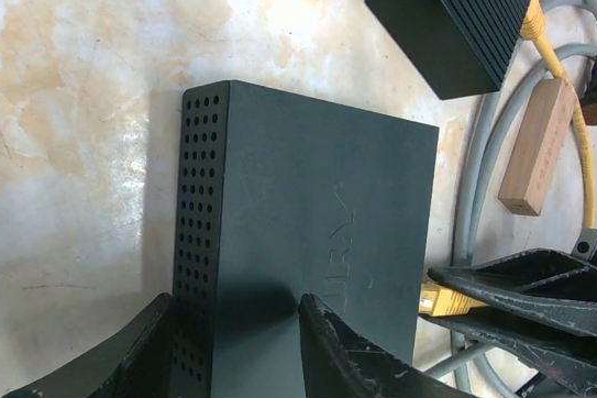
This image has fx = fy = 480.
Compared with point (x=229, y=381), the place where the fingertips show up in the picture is higher.
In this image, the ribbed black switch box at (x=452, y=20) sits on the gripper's right.
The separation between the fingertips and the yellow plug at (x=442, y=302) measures 11 cm.
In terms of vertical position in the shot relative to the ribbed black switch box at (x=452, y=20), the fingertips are further down.
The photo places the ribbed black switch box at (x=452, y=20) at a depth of 18 cm.
